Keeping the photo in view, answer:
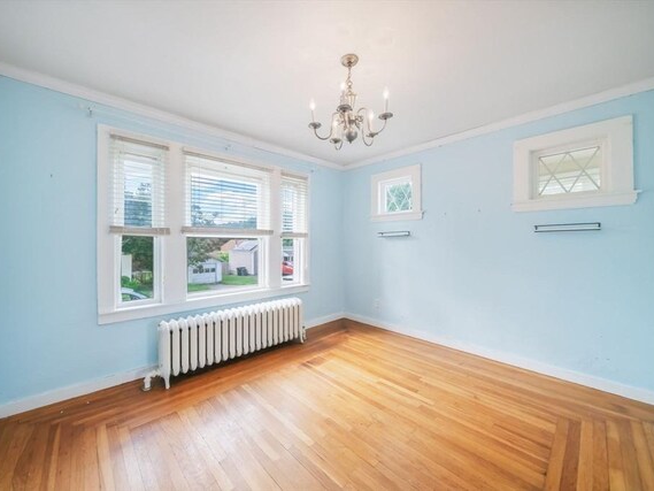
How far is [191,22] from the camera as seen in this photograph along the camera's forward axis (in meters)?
1.64

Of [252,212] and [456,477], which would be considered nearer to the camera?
[456,477]

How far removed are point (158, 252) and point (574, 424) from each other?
152 inches

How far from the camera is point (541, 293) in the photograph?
9.50 ft

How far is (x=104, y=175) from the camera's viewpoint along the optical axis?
2360mm

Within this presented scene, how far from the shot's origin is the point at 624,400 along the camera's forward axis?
7.91 ft

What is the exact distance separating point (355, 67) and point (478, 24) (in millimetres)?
807

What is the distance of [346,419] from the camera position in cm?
207

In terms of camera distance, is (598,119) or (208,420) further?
(598,119)

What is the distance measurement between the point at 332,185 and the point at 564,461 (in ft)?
13.0

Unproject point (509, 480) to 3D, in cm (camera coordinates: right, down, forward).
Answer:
(103, 133, 157)

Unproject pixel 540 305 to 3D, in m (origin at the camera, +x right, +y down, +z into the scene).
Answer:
(2.21, 0.62, 2.90)

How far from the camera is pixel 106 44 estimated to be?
1789mm

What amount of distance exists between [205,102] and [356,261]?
3104 mm

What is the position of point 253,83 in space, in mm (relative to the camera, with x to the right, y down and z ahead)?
(-629, -1370, 2264)

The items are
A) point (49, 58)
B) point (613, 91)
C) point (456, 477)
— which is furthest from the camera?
point (613, 91)

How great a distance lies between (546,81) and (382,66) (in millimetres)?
1462

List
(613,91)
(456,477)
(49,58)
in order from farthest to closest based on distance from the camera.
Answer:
(613,91)
(49,58)
(456,477)

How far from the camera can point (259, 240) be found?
12.1 ft

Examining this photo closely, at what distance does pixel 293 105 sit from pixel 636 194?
312 centimetres

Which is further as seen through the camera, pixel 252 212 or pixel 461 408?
pixel 252 212

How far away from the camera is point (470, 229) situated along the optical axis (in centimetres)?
337

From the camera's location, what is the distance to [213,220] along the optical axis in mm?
3127
